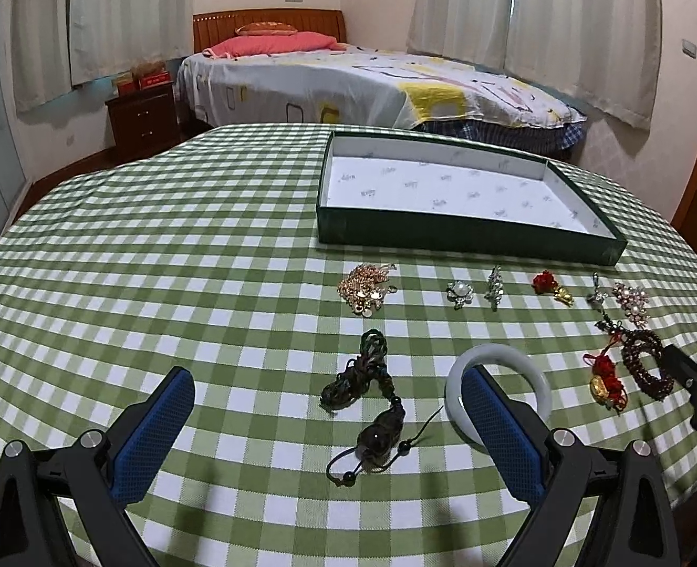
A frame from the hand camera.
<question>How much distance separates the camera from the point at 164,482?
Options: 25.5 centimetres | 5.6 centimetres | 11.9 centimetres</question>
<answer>11.9 centimetres</answer>
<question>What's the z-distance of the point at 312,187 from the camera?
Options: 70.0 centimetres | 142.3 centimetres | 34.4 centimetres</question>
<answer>34.4 centimetres</answer>
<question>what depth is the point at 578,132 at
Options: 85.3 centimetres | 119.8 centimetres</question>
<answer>119.8 centimetres</answer>
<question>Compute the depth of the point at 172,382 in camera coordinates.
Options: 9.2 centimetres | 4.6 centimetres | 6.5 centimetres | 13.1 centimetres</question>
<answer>9.2 centimetres</answer>
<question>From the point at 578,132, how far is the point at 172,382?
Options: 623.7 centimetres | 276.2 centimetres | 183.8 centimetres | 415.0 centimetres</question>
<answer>183.8 centimetres</answer>
